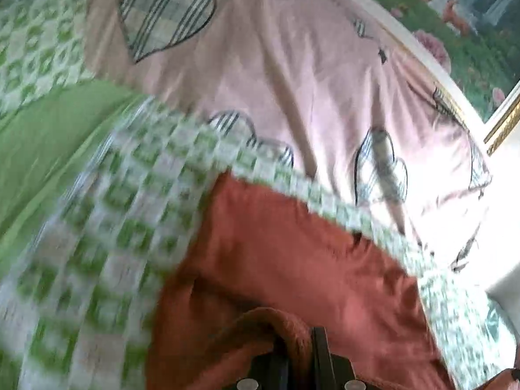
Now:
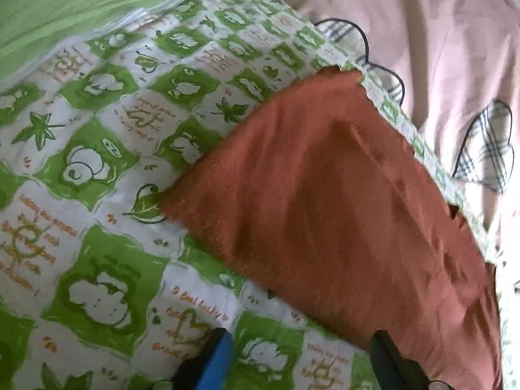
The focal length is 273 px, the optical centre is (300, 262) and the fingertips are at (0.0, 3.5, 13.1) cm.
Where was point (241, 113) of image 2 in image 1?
[174, 245]
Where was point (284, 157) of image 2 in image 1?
[207, 269]
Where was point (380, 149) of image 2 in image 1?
[281, 218]
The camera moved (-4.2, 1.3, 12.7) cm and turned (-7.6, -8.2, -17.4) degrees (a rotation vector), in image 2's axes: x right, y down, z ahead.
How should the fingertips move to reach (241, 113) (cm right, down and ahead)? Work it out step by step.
Same point in image 1: (174, 245)
Lens distortion: too large to triangulate
Depth by eye ≈ 17.7 cm
Right of the camera ≈ -4.4 cm
Down from the camera ≈ -11.1 cm
Offset = (right, down, depth) − fingertips = (-4.4, -11.1, 17.7) − (0.0, 3.5, 13.1) = (-4.4, -14.6, 4.6) cm
Would closing now pinch that exact spot? no
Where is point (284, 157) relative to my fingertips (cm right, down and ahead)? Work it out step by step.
Same point in image 1: (207, 269)
Lens distortion: small
Without the rotation = (207, 269) rotated by (7.6, 8.2, 17.4) degrees = (255, 212)
Shift in y = 212 − 157 = 55 px
Pixels from centre = 212 − 262 = -50 px
Depth = (focal length × move down − pixels from centre × move ahead) ÷ shift = (273 × 1.3 − (-50) × 12.7) ÷ 55 = (354.9 − (-635)) ÷ 55 = 989.9 ÷ 55 = 18.0 cm
Right of the camera ≈ -1.2 cm
Down from the camera ≈ -7.3 cm
Offset = (right, down, depth) − fingertips = (-1.2, -7.3, 18.0) − (0.0, 3.5, 13.1) = (-1.2, -10.8, 4.9) cm
Would closing now pinch that exact spot? no
